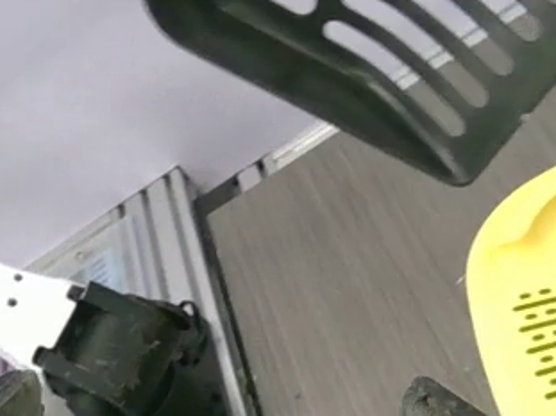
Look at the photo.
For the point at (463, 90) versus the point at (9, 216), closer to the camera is the point at (463, 90).
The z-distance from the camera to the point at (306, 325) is 23 inches.
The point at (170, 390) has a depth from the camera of 20 inches.
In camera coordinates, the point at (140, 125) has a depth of 30 inches.
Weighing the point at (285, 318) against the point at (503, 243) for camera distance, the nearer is the point at (503, 243).
